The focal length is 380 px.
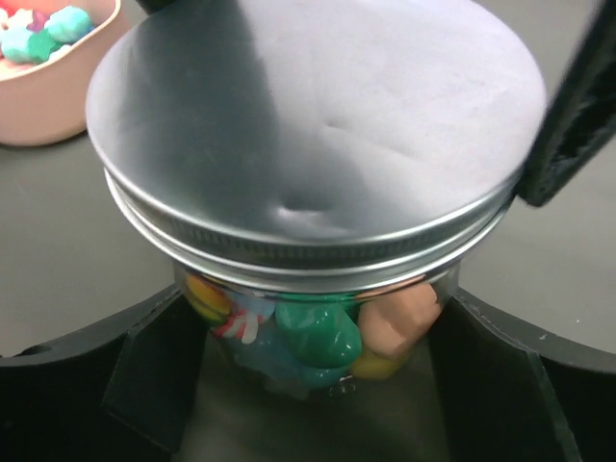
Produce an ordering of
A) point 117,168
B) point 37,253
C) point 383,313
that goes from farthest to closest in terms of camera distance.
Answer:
point 37,253 > point 383,313 > point 117,168

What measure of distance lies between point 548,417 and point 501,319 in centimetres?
3.2

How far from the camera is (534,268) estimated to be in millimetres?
134

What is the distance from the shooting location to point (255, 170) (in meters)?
0.060

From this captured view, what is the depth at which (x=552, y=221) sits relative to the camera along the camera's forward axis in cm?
14.4

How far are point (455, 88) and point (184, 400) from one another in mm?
113

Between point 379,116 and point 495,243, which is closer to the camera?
point 379,116

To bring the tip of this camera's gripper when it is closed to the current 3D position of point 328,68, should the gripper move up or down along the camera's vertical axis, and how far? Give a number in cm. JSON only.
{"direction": "up", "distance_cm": 5.0}

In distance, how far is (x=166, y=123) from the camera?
6.5 centimetres

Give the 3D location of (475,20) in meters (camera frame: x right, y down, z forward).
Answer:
(0.034, -0.044, 0.078)

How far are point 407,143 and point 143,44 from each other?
0.185 ft

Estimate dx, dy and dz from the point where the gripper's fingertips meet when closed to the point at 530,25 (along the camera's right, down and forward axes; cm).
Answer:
(12.4, -13.7, 6.4)

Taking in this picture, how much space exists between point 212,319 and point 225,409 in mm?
38

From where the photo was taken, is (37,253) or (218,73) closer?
(218,73)

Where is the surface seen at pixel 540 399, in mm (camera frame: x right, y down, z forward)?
(41, 31, 68)

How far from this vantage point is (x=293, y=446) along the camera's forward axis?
0.110m

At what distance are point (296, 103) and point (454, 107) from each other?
0.028 meters

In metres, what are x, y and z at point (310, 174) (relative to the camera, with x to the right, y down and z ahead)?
(0.000, -0.009, 0.060)

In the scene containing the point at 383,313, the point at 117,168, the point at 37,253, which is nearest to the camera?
the point at 117,168

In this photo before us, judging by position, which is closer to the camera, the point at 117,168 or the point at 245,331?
the point at 117,168

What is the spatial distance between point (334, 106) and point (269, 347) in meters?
0.057

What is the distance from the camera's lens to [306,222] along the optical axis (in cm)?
5.7

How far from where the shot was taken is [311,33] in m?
0.077

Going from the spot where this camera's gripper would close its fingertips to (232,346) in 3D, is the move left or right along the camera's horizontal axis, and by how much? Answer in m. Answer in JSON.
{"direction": "left", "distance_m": 0.022}

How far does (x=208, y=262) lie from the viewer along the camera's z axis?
2.52 inches

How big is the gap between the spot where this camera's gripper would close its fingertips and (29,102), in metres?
0.155

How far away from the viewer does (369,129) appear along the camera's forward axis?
0.209 ft
